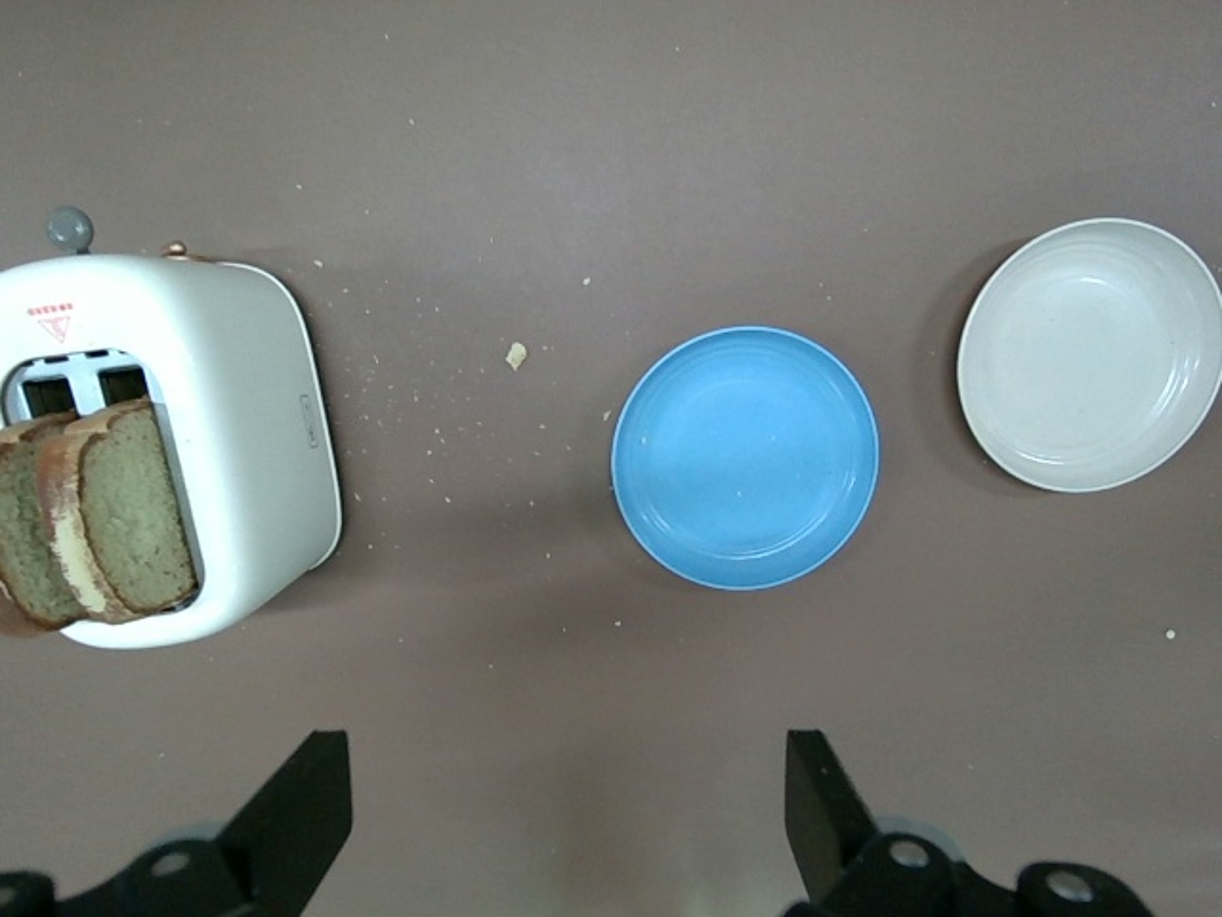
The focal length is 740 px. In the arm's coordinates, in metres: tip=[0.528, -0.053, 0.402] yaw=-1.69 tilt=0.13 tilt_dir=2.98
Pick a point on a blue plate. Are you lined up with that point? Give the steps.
Blue plate: at (743, 453)
Spot straight below the gripper: (606, 429)
Offset right in the picture ≈ 0.105 m
Offset up in the picture ≈ -0.020 m
Picture right, in the arm's axes = (cos(yaw), sin(yaw)) = (cos(-1.69), sin(-1.69)) = (-0.119, -0.993)
Picture up, in the arm's axes = (-sin(yaw), cos(yaw)) = (0.993, -0.119)
Move = offset right · picture right + offset up · picture up = 0.105 · (-0.119, -0.993) + (-0.020) · (0.993, -0.119) = (-0.032, -0.102) m
Target = tip + move = (0.528, -0.053) + (-0.032, -0.102) = (0.496, -0.155) m
Distance to move = √((-0.032)² + (-0.102)²) = 0.107 m
Lined up (within 0.02 m)? 0.107 ≥ 0.02, so no
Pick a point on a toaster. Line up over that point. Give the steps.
Toaster: at (260, 430)
Spot straight below the gripper: (606, 429)
Offset right in the picture ≈ -0.206 m
Offset up in the picture ≈ 0.024 m
Picture right, in the arm's axes = (cos(yaw), sin(yaw)) = (cos(-1.69), sin(-1.69)) = (-0.119, -0.993)
Picture up, in the arm's axes = (-sin(yaw), cos(yaw)) = (0.993, -0.119)
Move = offset right · picture right + offset up · picture up = -0.206 · (-0.119, -0.993) + 0.024 · (0.993, -0.119) = (0.048, 0.202) m
Target = tip + move = (0.528, -0.053) + (0.048, 0.202) = (0.576, 0.149) m
Distance to move = √(0.048² + 0.202²) = 0.208 m
Already lined up (within 0.02 m)? 0.208 ≥ 0.02, so no
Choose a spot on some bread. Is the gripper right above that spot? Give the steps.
Bread: at (104, 514)
Spot straight below the gripper: (606, 429)
Offset right in the picture ≈ -0.239 m
Offset up in the picture ≈ 0.000 m
Picture right, in the arm's axes = (cos(yaw), sin(yaw)) = (cos(-1.69), sin(-1.69)) = (-0.119, -0.993)
Picture up, in the arm's axes = (-sin(yaw), cos(yaw)) = (0.993, -0.119)
Move = offset right · picture right + offset up · picture up = -0.239 · (-0.119, -0.993) + 0.000 · (0.993, -0.119) = (0.028, 0.237) m
Target = tip + move = (0.528, -0.053) + (0.028, 0.237) = (0.556, 0.184) m
Distance to move = √(0.028² + 0.237²) = 0.239 m
Lined up (within 0.02 m)? 0.239 ≥ 0.02, so no
